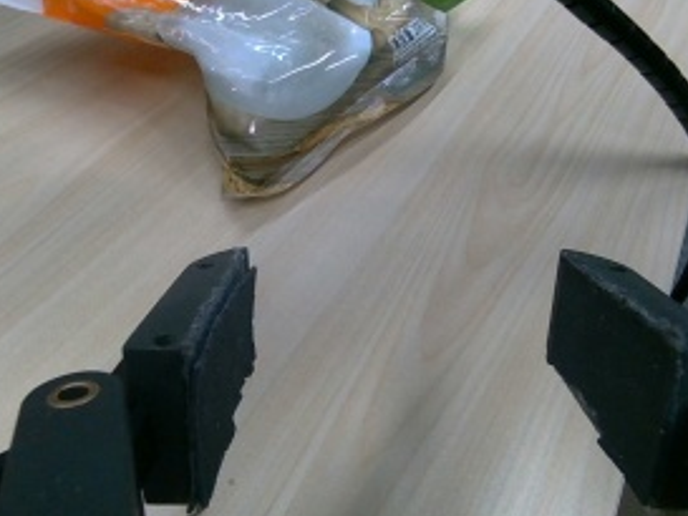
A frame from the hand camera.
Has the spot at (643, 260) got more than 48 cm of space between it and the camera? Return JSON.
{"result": false}
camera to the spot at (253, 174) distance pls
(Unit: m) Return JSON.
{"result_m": 0.213}
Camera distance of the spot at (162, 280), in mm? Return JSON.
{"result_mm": 191}
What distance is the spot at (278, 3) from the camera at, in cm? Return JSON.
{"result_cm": 23.7}
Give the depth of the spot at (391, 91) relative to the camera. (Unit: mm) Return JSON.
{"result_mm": 243}
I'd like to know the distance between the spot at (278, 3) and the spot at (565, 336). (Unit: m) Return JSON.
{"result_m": 0.198}
